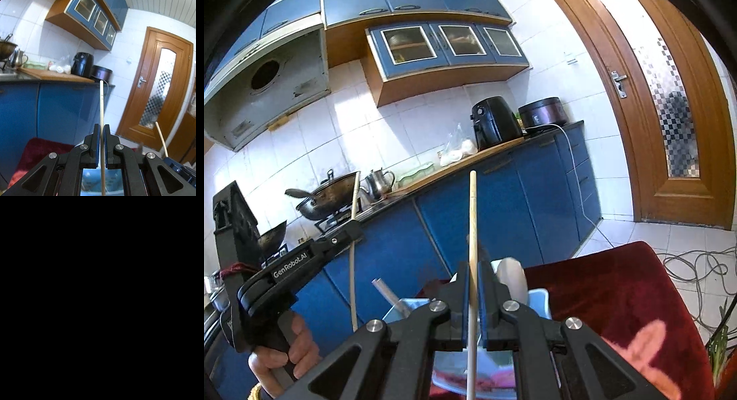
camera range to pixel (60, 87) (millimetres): 615
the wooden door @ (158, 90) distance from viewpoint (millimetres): 1293
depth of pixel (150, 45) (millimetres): 1258
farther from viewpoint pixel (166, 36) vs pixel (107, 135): pixel (166, 36)
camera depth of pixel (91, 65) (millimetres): 1139
